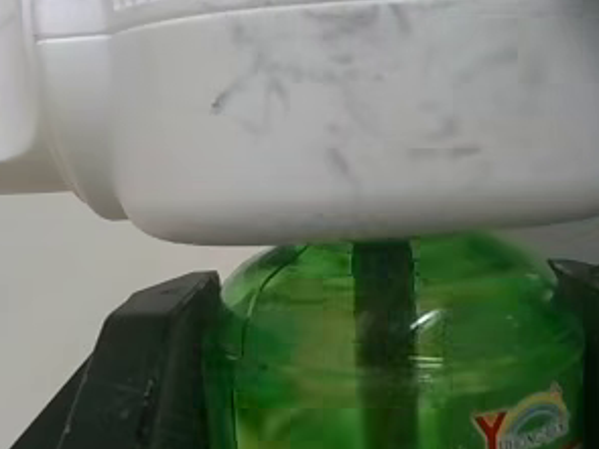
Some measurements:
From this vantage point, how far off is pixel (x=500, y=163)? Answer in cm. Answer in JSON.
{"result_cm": 6.2}
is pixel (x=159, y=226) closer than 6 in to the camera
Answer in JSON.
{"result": true}
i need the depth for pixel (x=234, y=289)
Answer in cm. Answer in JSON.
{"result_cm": 8.9}
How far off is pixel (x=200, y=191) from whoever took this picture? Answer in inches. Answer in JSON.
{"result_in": 2.6}
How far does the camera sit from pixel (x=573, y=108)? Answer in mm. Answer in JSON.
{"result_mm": 62}
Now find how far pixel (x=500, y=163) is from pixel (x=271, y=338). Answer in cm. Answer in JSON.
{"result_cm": 3.1}
